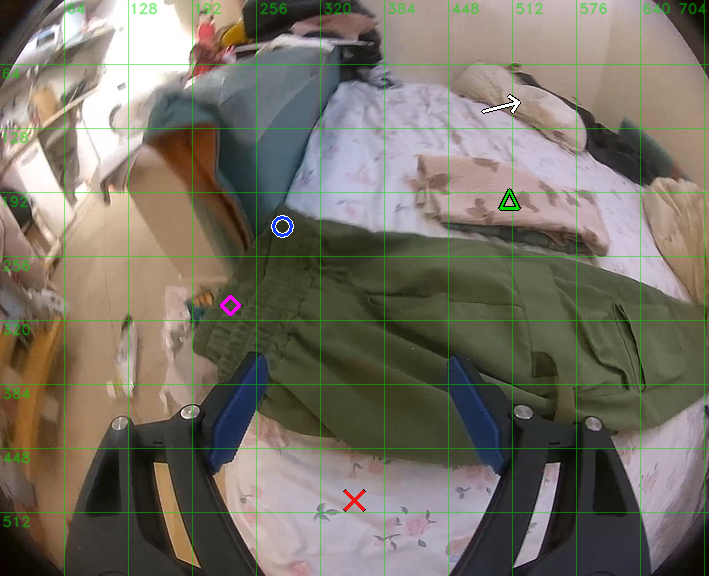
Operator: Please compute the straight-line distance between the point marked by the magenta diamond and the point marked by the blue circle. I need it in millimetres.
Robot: 91 millimeters
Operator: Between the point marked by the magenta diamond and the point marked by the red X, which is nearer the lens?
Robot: the point marked by the red X
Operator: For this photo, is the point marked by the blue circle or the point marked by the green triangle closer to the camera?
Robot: the point marked by the blue circle
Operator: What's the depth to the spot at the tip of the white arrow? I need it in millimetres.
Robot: 719 millimeters
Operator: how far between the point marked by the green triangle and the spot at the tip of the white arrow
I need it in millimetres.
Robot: 808 millimeters
